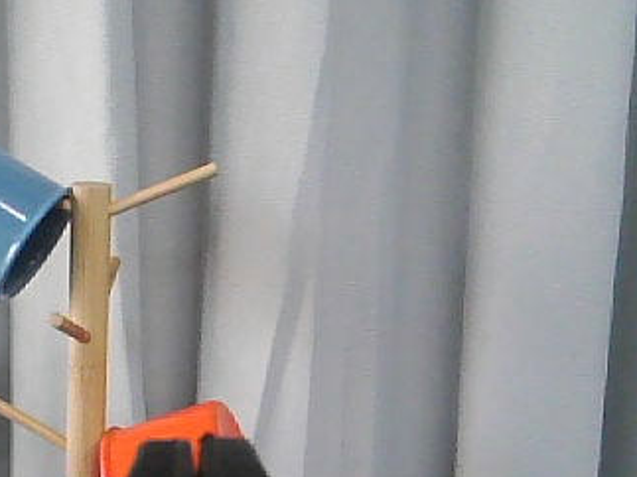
Check if the point at (24,267) is closer to camera than the point at (574,452). (yes/no)
yes
What's the camera's distance to the point at (614,430) (metres)?
0.694 meters
How far off is the point at (375,312) from whoever took this picture (metres)?
0.660 meters
Estimate depth: the point at (492,62). Report lengths in metres.
0.627 meters
how far away is the point at (588,194) from the camera in this shot
Report lengths in metres.
0.627 meters
what is distance of the point at (103,133) to the camera
Report lengths in metres.
0.629 meters
What is the direct line distance between the point at (588,194) and the point at (103,133) (metres)?
0.307 meters
